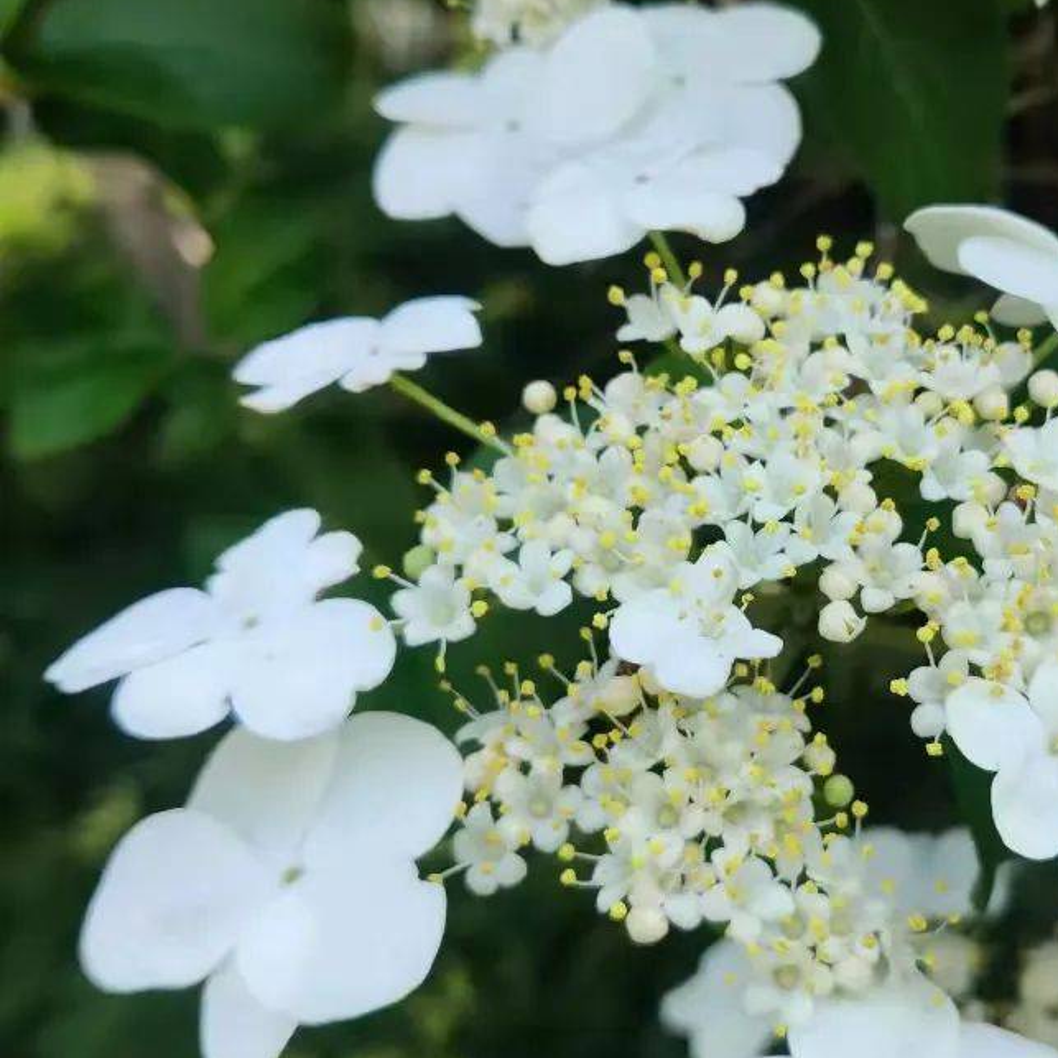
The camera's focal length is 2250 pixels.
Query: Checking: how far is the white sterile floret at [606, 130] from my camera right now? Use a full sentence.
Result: The white sterile floret at [606, 130] sits 17.9 centimeters from the camera.
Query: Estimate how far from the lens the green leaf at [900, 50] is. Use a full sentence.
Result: From where the picture was taken, the green leaf at [900, 50] is about 19.5 centimeters away.
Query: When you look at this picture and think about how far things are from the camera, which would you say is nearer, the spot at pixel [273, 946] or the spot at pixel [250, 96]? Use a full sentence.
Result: Of the two, the spot at pixel [273, 946] and the spot at pixel [250, 96], the one nearest the camera is the spot at pixel [273, 946].
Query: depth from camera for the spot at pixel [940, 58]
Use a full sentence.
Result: The spot at pixel [940, 58] has a depth from the camera of 19.5 centimeters.
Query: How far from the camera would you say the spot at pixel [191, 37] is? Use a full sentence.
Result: Seen from the camera, the spot at pixel [191, 37] lies at a depth of 20.6 centimeters.
